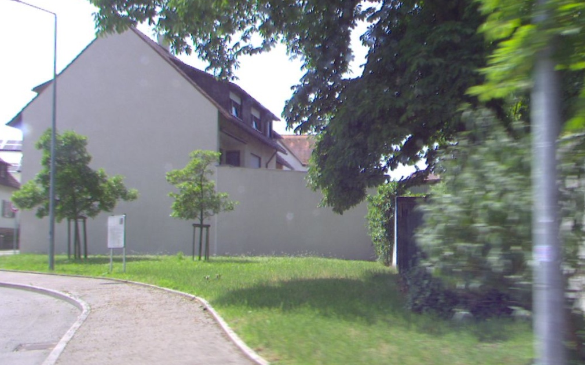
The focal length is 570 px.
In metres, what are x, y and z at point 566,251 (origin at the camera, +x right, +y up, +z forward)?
(1.57, -0.38, 3.06)

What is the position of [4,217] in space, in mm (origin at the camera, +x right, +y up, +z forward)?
(-23895, -2974, 51945)

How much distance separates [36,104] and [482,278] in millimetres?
30669

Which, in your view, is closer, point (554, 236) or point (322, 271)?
point (554, 236)

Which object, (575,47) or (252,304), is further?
(252,304)

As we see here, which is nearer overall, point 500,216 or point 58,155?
point 500,216

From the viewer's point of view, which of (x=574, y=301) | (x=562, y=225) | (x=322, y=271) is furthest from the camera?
(x=322, y=271)

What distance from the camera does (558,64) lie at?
312 cm

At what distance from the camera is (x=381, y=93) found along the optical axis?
1042 cm

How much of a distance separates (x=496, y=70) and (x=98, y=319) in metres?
7.47

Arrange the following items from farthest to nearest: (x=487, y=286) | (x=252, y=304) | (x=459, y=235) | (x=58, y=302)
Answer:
(x=58, y=302) → (x=252, y=304) → (x=459, y=235) → (x=487, y=286)

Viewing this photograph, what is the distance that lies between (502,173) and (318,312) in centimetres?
420

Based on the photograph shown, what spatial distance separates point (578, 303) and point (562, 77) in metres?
1.83

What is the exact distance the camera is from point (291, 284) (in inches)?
475

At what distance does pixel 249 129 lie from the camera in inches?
1216

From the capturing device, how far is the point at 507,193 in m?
3.97

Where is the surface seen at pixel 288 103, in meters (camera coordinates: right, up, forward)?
(-0.04, 1.90, 14.56)

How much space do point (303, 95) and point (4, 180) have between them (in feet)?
143

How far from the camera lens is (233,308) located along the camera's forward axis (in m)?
8.95

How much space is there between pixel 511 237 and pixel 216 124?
2543 centimetres

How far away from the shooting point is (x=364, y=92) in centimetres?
1066

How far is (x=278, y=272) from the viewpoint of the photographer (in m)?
14.6

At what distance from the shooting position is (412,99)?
32.5 feet
